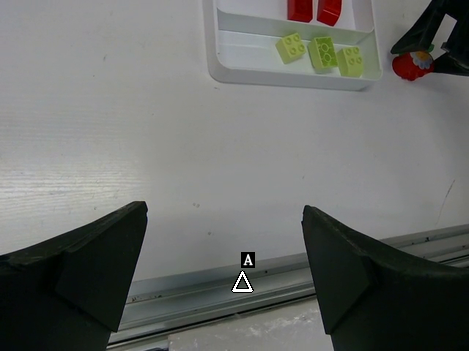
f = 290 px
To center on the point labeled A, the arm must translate right.
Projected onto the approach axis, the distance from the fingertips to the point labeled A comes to 58 millimeters.
